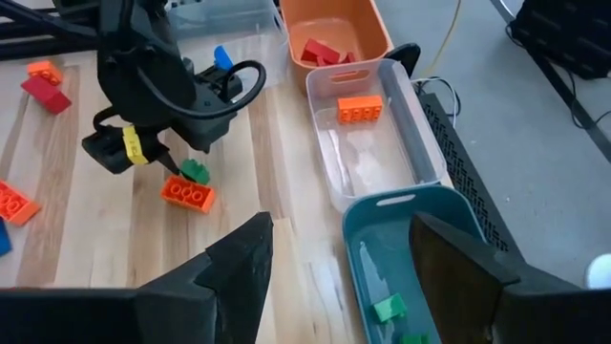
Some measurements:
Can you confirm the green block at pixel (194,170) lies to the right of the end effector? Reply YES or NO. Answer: NO
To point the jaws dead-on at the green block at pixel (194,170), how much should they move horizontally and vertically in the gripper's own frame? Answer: Left by 6.6 inches and down by 3.5 inches
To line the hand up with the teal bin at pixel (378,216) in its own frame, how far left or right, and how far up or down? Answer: Right by 3.0 inches and down by 5.2 inches
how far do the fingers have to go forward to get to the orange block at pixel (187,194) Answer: 11.3 inches
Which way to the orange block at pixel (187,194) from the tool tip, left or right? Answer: Left
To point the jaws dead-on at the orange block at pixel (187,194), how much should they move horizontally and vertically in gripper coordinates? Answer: Left by 6.9 inches and down by 4.7 inches
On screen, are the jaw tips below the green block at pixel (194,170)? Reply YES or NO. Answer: YES
